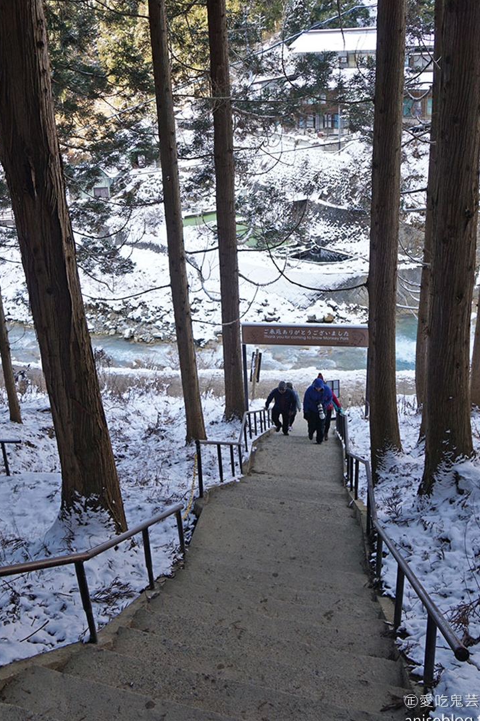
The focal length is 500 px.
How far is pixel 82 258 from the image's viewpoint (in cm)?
1352

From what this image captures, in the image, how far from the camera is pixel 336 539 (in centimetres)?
574

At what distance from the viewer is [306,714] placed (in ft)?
9.87

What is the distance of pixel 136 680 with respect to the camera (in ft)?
10.6

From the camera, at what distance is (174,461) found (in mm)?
9357

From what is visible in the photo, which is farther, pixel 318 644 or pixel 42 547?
pixel 42 547

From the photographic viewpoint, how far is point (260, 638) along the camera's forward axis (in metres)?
3.86

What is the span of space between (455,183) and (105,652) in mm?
5124

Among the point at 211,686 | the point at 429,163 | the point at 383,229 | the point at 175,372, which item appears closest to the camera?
the point at 211,686

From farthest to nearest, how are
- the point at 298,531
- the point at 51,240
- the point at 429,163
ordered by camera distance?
the point at 429,163 > the point at 298,531 > the point at 51,240

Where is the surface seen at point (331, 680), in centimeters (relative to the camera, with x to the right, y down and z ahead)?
(56, 198, 337)

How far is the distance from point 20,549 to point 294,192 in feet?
57.8

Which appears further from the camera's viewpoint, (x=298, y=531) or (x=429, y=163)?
(x=429, y=163)

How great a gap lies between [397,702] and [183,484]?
198 inches

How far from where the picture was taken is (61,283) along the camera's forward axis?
181 inches

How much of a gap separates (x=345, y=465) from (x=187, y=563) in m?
4.56

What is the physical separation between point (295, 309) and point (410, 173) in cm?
1054

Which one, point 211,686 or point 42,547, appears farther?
point 42,547

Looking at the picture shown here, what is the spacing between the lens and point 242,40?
11322mm

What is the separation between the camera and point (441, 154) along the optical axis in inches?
203

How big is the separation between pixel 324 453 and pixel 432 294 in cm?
477

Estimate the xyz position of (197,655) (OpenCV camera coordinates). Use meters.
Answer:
(-0.30, 1.97, 3.57)

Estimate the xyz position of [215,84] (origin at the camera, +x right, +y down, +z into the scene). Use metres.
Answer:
(-0.43, -4.87, 8.49)
